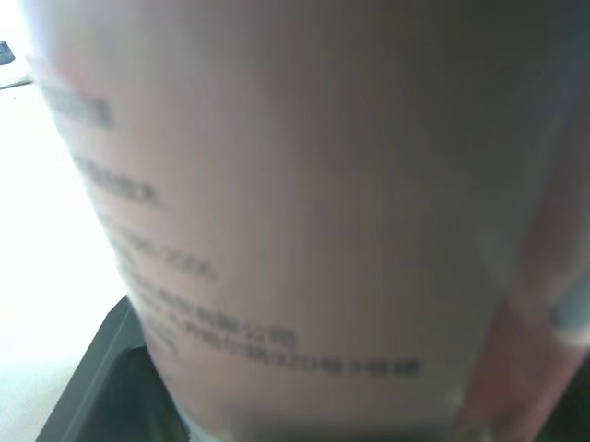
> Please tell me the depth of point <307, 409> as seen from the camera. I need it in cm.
Point <307, 409> appears at a camera distance of 6.5 cm.
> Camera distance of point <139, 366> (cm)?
The estimated depth of point <139, 366> from the camera is 6.8 cm.
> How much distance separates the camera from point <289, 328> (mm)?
Point <289, 328> lies at roughly 48 mm from the camera.
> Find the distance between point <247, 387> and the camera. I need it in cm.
The range from the camera to point <247, 387> is 6.3 cm.
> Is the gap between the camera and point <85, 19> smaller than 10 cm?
yes
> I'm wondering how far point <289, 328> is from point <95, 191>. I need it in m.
The real-world distance between point <95, 191> and point <289, 328> is approximately 0.035 m.
